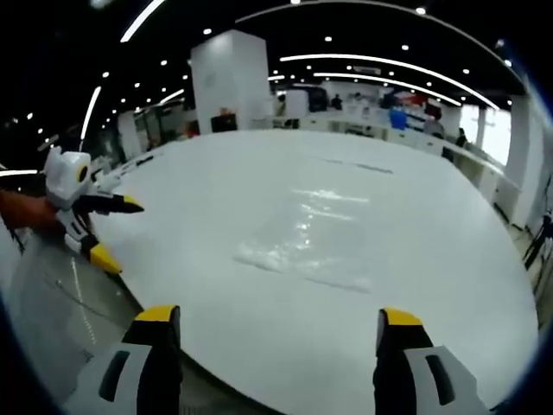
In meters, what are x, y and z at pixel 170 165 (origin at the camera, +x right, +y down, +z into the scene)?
(-0.460, -0.237, 0.674)

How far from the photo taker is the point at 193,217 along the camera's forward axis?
1.054 feet

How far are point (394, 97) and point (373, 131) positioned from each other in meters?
2.747

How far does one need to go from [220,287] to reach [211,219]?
0.151 meters

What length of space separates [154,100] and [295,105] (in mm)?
4088

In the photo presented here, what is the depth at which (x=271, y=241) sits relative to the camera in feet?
0.844

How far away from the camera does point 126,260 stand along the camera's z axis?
9.06 inches

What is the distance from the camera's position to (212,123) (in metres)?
2.251

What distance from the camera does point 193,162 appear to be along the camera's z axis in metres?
0.654

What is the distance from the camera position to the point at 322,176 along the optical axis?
1.426 feet

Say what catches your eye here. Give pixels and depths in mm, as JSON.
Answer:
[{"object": "white table", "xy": [415, 258], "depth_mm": 201}]

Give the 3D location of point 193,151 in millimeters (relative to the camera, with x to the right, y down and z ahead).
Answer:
(-438, -359, 842)

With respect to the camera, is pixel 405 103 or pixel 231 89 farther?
pixel 405 103

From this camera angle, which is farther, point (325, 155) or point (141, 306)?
point (325, 155)

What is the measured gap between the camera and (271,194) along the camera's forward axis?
14.54 inches

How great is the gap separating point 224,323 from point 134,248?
9.11 inches

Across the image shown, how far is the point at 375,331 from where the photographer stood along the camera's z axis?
136mm

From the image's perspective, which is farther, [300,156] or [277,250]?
[300,156]
